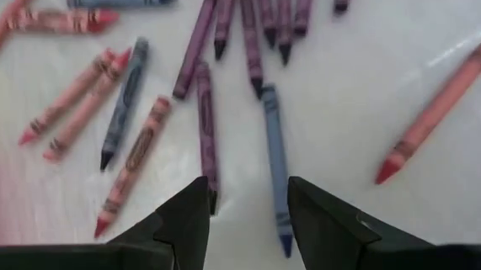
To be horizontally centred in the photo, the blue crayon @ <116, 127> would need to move right.
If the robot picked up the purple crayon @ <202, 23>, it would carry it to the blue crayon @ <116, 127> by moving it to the left in the frame.
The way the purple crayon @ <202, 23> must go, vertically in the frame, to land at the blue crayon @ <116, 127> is down.
